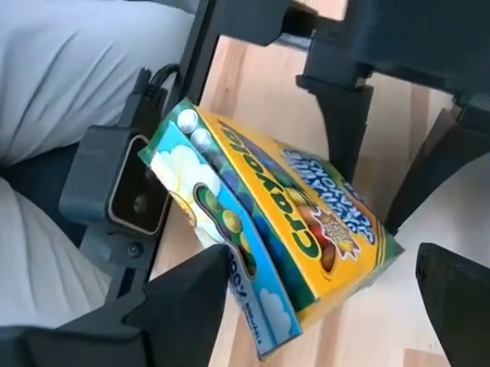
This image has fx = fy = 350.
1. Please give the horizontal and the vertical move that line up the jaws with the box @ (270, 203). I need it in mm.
17 mm left, 17 mm up
